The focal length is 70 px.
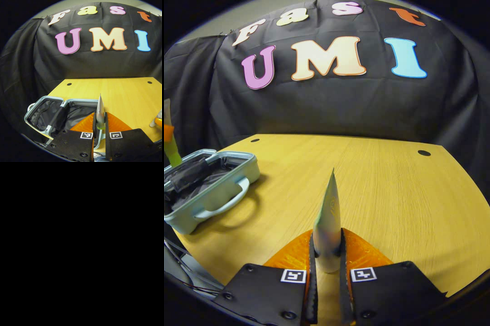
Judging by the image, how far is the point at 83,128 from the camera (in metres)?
0.08

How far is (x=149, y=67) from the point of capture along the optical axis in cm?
48.0

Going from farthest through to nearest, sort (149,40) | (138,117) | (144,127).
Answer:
(149,40) > (138,117) > (144,127)

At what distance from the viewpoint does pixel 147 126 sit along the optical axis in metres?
0.16

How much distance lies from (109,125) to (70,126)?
292 mm

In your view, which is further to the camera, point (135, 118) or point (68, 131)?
point (135, 118)

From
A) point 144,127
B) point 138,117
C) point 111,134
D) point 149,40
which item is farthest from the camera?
point 149,40

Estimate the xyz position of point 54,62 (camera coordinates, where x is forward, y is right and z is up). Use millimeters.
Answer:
(801, -323, 247)

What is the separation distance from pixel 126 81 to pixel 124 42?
433 mm

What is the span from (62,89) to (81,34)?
0.61 meters

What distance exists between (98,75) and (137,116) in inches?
22.28

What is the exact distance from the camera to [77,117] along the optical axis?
33.3cm

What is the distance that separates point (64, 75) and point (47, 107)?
52.3 cm

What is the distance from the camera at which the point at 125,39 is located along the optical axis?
457 mm

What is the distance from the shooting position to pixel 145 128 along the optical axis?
0.532 feet

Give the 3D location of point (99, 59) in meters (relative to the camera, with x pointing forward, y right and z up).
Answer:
(0.629, 0.162, 0.232)

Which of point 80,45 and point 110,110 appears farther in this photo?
point 80,45

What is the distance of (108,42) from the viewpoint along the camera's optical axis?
522 mm

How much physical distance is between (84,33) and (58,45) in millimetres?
315

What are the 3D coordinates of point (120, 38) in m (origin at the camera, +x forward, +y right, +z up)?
(0.460, 0.315, 0.444)

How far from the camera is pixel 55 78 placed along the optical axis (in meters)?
0.93

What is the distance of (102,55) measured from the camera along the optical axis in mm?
598

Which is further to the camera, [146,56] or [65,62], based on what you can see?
[65,62]
